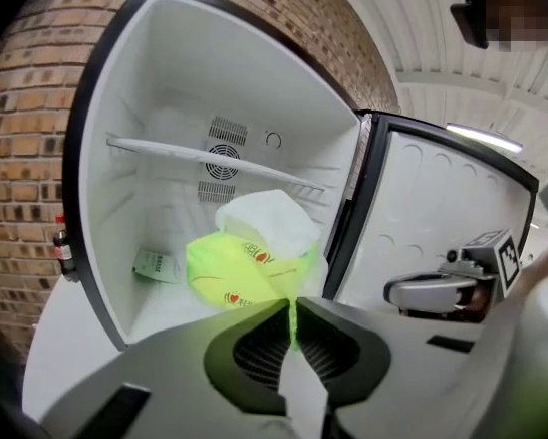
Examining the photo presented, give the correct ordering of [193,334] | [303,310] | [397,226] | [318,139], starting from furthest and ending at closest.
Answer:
[318,139], [397,226], [303,310], [193,334]

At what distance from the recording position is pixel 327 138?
0.993 feet

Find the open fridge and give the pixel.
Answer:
(159, 91)

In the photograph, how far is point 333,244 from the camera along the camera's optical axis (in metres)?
0.290

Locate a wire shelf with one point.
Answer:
(209,156)

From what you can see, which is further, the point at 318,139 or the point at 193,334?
the point at 318,139

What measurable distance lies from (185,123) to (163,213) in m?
0.195

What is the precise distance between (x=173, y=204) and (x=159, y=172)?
0.074m

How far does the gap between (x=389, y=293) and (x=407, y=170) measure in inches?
8.91

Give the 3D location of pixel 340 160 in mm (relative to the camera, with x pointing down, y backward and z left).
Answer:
(-121, -279, -133)

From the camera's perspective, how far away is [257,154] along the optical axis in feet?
1.236

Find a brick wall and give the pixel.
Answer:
(17,172)

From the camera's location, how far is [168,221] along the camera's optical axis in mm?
308

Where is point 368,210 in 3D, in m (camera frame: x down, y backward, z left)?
(-0.018, -0.248, -0.173)

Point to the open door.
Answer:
[449,212]

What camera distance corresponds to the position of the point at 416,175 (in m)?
0.210

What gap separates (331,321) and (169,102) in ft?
1.312

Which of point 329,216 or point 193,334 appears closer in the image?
point 193,334

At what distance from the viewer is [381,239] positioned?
0.248 metres

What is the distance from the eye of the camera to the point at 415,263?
0.731 ft

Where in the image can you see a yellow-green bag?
[239, 272]

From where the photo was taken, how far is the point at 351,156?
0.260m

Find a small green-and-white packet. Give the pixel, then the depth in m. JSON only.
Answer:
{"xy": [159, 266], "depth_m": 0.271}
